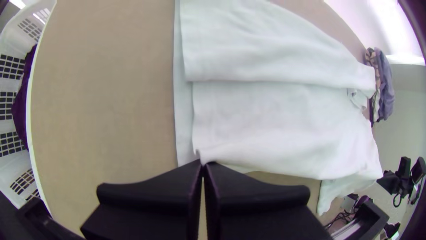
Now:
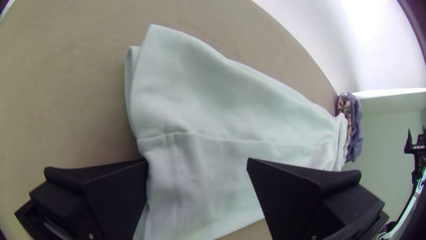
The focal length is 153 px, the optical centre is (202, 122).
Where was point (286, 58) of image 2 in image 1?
out of view
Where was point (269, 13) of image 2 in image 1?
out of view
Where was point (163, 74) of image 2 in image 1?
out of view
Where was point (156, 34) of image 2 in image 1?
out of view
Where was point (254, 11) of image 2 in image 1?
out of view
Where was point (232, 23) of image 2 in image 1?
out of view
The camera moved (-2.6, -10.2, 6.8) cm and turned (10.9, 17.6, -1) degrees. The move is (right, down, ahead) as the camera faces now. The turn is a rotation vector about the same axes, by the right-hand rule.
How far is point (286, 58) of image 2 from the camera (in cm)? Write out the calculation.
Match in image 1: out of view, so can't triangulate
Estimated depth ~ 23.1 cm
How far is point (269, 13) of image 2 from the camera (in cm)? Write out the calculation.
Match in image 1: out of view, so can't triangulate
Estimated depth ~ 22.6 cm
